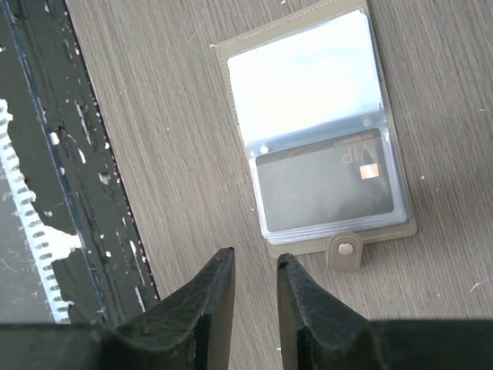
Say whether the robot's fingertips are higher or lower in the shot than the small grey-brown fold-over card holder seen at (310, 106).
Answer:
lower
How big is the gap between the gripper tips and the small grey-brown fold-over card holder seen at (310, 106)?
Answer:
13.9 centimetres
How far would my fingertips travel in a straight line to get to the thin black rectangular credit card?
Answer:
12.2 centimetres
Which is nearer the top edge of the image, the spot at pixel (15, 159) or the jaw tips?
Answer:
the spot at pixel (15, 159)
